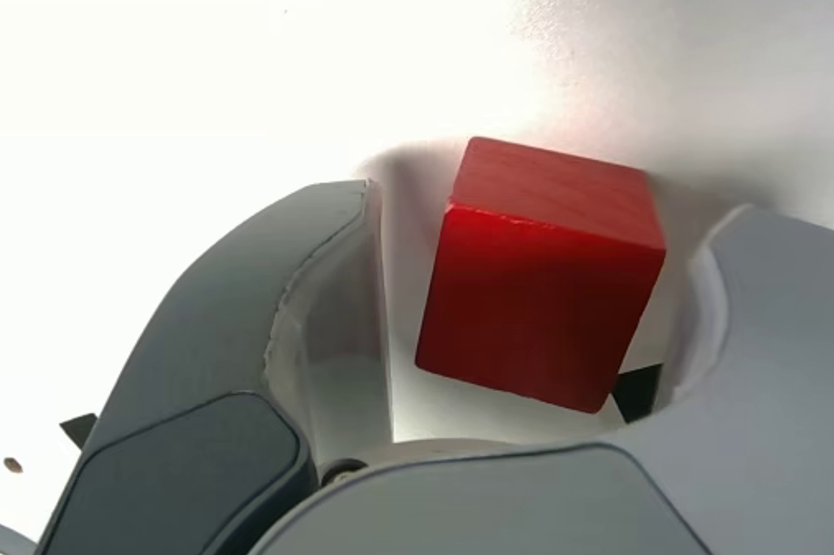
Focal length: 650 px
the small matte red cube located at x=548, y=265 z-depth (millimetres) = 119
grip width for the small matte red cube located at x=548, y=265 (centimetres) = 3.9
